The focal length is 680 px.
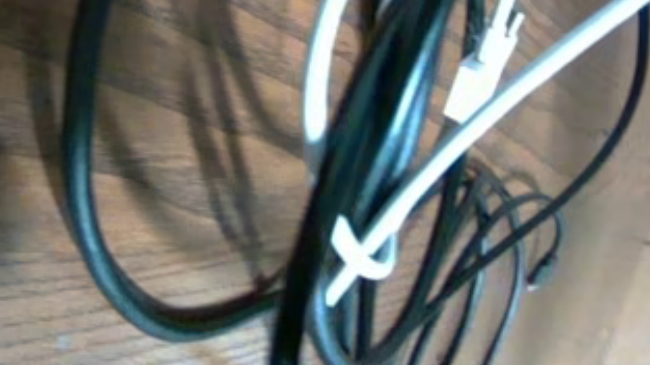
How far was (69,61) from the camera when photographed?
0.10m

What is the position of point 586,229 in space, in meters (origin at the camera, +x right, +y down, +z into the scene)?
(0.198, 0.036, 0.553)

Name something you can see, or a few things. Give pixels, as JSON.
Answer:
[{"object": "black cable", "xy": [75, 108]}]

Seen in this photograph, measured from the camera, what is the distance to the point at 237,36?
137 mm

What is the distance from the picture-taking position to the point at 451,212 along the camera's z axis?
0.875ft

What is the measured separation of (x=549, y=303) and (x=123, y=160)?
45.4 cm

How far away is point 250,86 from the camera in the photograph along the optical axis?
145 millimetres

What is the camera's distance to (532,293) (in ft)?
1.50

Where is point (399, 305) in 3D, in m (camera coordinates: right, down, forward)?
(0.027, 0.046, 0.260)

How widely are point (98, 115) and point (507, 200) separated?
255 mm

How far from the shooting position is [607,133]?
1.694ft

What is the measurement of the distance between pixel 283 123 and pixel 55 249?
2.61 inches

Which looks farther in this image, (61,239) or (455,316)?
(455,316)

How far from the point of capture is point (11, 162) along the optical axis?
0.324 ft

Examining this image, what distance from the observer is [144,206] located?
0.13 meters

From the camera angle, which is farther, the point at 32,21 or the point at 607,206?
the point at 607,206

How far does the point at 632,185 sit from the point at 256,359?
24.24 inches

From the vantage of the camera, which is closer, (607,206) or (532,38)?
(532,38)
